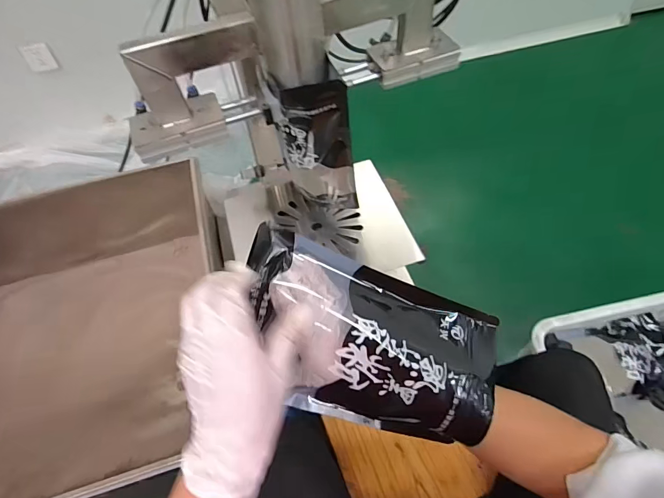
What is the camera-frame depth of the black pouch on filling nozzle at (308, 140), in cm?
55.3
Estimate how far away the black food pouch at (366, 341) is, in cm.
37.3
